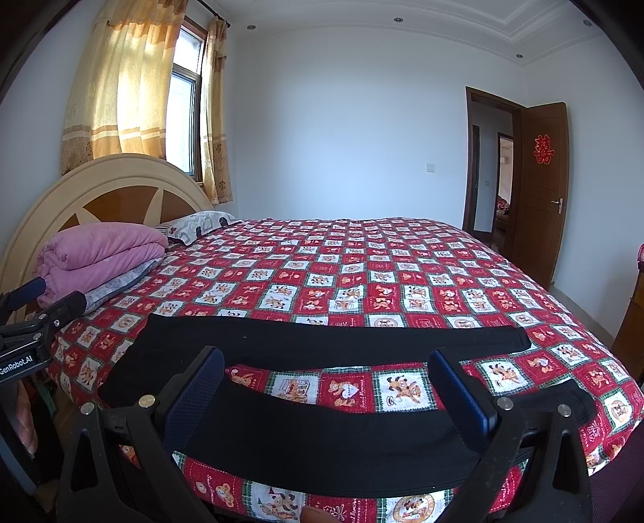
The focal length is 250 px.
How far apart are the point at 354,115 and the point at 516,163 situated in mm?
2103

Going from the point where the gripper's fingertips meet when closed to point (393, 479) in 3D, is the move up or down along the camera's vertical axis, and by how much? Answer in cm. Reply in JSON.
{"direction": "down", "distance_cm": 20.8}

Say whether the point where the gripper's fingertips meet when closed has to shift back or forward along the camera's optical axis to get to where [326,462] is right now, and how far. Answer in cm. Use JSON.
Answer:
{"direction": "forward", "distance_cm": 11.7}

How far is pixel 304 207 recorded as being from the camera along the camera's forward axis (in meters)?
2.532

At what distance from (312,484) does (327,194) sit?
2502 mm

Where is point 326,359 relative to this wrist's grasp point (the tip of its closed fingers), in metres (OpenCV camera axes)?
(0.003, 0.115, 0.307)

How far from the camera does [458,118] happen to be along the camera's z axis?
1.967 m

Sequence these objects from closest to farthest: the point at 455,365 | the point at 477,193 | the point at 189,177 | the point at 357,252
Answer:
the point at 455,365
the point at 357,252
the point at 189,177
the point at 477,193

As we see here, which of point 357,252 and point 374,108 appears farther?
point 374,108

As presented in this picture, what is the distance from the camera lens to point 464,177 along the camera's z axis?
2.231 meters

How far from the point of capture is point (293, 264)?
0.862 metres

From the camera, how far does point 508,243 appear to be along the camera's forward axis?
257.4 centimetres

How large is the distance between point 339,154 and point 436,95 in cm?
130.1

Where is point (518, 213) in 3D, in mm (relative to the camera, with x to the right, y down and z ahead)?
(2395, -790, 2280)

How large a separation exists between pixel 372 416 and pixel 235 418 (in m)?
0.198

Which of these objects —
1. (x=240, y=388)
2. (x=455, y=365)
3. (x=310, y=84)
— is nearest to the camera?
(x=455, y=365)

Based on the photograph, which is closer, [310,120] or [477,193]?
[310,120]

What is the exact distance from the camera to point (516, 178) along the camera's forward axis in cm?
221.5

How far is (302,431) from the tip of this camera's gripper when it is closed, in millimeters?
236

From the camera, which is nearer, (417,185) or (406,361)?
(406,361)

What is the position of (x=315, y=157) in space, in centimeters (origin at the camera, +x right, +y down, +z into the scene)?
(-8.9, -121.6, 232.0)

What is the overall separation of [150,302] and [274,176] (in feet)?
7.052

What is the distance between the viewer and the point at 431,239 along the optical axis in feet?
3.863

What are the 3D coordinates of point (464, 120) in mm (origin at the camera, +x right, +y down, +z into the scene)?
(1518, -1705, 1964)

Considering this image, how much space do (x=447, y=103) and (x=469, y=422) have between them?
294.8 cm

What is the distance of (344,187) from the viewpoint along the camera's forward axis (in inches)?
95.35

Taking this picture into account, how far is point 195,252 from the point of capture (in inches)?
40.11
